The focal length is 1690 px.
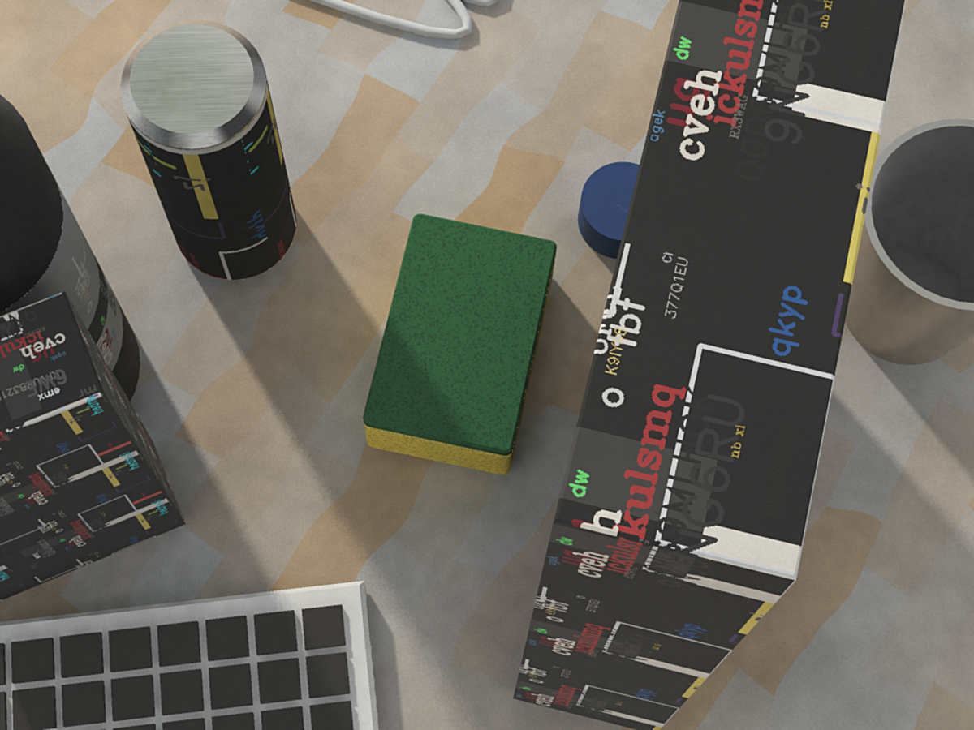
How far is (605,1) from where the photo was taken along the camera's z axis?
0.781 meters

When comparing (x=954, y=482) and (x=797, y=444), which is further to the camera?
(x=954, y=482)

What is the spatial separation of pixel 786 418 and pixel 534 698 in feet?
0.934

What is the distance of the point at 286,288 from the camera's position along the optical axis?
73.1cm

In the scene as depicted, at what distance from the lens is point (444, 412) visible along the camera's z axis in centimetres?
67.6

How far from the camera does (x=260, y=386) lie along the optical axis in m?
0.716

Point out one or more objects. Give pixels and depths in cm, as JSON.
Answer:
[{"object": "cup", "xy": [920, 245], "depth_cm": 73.4}]

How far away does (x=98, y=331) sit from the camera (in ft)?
2.106

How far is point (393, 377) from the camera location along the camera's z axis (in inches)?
26.78

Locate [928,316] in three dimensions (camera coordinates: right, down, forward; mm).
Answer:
(170, -19, 649)

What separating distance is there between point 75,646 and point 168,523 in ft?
0.198

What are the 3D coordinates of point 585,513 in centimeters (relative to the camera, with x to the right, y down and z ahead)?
(2.3, 3.5, 39.8)

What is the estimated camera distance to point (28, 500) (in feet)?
1.940

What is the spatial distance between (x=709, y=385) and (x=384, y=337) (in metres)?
0.294

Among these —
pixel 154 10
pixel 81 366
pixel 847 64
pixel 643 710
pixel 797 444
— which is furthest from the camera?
pixel 154 10

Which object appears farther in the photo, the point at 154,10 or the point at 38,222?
the point at 154,10

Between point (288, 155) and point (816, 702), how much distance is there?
0.327 meters

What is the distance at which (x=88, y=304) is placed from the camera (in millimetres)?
622
